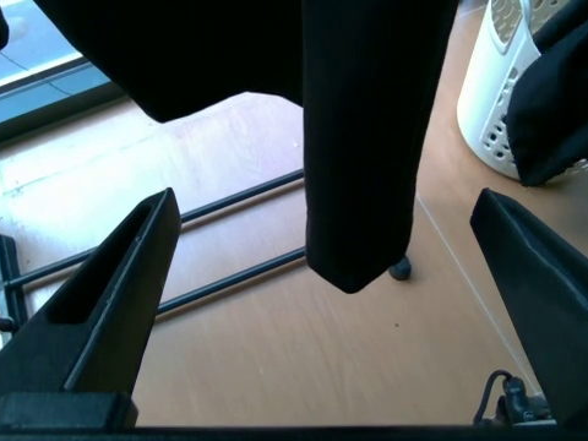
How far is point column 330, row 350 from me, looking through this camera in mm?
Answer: 770mm.
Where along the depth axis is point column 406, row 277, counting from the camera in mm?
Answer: 813mm.
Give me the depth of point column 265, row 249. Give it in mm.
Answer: 853mm.
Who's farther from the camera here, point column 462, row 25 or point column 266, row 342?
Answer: Point column 462, row 25.
